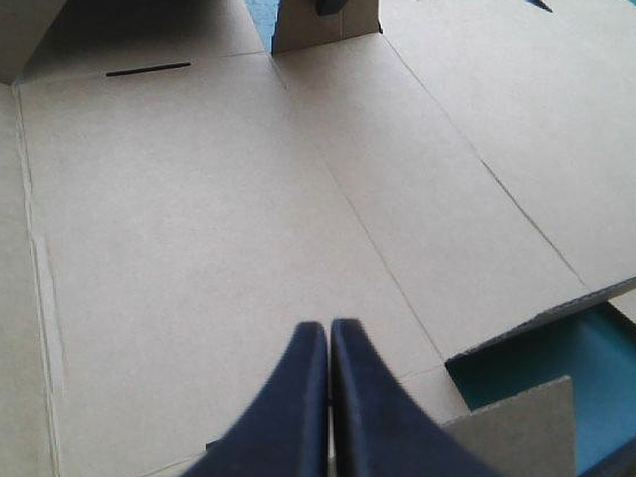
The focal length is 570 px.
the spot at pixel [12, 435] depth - 24.9 centimetres
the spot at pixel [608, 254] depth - 34.7 centimetres
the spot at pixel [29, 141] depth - 36.1 centimetres
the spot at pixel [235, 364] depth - 28.0 centimetres
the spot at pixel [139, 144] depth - 37.0 centimetres
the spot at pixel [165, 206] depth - 33.9 centimetres
